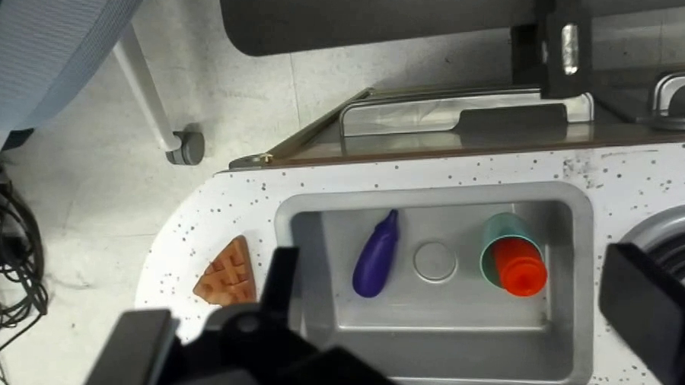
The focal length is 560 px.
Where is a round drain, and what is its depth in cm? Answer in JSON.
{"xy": [435, 261], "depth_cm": 53.4}
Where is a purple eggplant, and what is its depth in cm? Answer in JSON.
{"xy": [376, 256], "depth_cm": 52.6}
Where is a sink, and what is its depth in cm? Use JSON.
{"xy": [435, 198], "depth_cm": 44.0}
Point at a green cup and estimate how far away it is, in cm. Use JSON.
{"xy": [503, 226], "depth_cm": 47.0}
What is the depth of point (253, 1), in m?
0.276
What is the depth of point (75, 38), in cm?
57.5
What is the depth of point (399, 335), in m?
0.554
